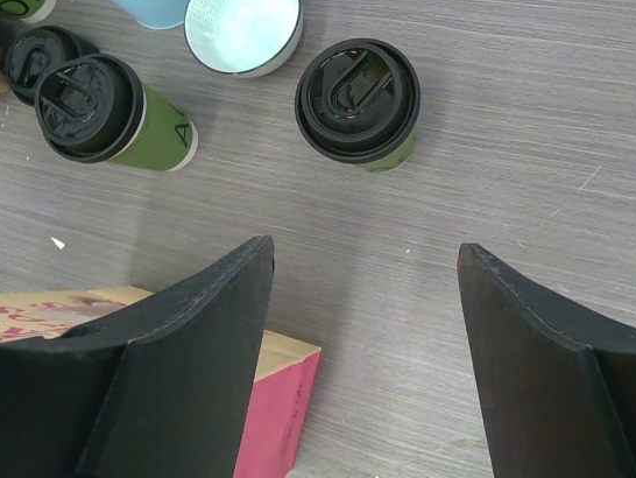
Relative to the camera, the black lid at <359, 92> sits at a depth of thirty-one centimetres.
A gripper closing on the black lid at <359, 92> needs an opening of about nine centimetres.
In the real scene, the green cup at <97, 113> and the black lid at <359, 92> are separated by twenty centimetres, point to point.
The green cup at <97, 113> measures eight centimetres across.
